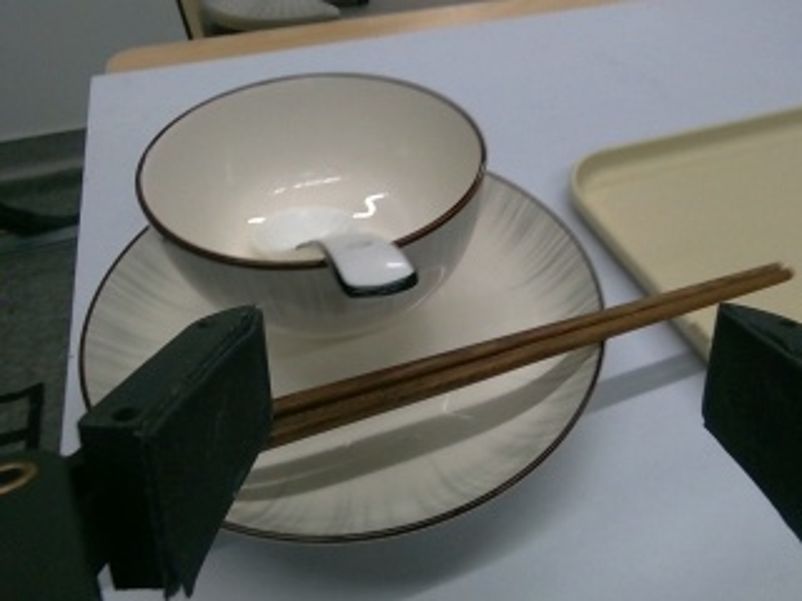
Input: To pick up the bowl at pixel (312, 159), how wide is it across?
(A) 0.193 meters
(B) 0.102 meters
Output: B
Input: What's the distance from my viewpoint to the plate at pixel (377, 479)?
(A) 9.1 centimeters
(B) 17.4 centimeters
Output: B
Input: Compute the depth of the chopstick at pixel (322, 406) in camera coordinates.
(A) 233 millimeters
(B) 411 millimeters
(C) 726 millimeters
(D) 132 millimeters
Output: D
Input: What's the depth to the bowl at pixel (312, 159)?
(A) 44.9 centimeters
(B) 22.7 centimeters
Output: B
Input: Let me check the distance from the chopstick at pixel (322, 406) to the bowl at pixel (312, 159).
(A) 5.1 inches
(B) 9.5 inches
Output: A
